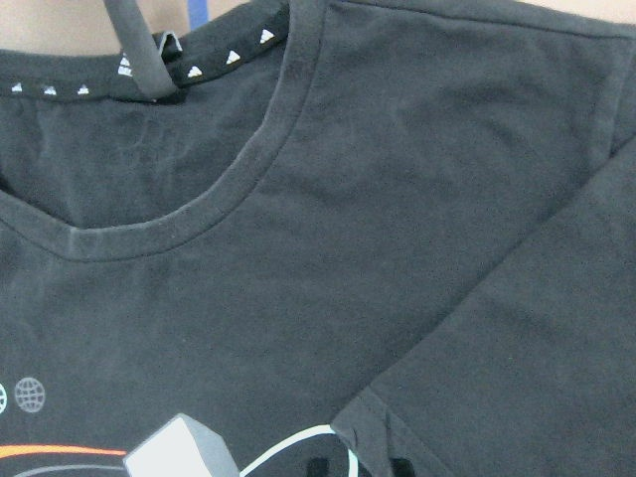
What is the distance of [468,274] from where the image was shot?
0.192 m

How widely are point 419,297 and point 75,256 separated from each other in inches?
6.36

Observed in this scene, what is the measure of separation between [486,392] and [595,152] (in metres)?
0.107

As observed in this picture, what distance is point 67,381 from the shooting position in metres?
0.220

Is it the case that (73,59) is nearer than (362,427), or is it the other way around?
(362,427)

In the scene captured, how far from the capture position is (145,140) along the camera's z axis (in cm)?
22.0

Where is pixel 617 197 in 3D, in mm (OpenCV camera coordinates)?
(120, -16, 184)

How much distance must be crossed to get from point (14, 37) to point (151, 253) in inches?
5.46

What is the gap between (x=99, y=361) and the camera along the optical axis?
21.7 cm

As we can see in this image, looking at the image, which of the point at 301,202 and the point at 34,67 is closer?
the point at 301,202

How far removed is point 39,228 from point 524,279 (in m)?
0.223

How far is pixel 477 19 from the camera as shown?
19.4 centimetres

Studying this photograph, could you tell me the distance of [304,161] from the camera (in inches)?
8.07

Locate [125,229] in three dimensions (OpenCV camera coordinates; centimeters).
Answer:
(-9.1, -0.4, 21.5)

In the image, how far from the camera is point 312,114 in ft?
0.673

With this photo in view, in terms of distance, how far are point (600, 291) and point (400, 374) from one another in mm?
86

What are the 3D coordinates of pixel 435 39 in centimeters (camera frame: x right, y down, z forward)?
(5.0, -8.5, 19.6)

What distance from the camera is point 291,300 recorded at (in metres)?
0.204

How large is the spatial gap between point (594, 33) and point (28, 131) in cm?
26.4

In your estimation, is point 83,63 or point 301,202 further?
point 83,63

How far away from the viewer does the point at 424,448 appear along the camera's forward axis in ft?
0.622
